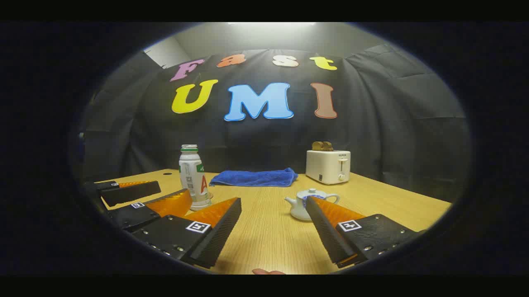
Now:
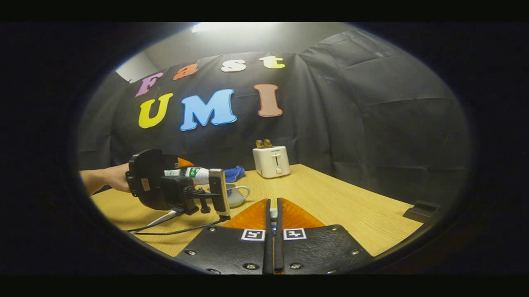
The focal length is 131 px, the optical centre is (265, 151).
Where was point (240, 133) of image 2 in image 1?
[293, 131]
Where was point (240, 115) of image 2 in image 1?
[296, 112]
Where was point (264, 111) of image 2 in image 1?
[320, 111]
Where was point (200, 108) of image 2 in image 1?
[251, 98]
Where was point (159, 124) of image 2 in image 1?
[198, 110]
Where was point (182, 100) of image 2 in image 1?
[230, 88]
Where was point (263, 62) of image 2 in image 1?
[315, 61]
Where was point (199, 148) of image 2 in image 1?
[245, 143]
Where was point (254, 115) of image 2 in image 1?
[309, 114]
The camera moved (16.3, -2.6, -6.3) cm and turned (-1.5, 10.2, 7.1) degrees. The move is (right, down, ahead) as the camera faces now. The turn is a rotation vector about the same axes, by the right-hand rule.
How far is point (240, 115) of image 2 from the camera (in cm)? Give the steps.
In image 1: (296, 112)
Lens distortion: too large to triangulate
Estimated depth ≈ 74.0 cm
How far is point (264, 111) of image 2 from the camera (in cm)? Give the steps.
In image 1: (320, 111)
Lens distortion: too large to triangulate
Estimated depth ≈ 76.7 cm
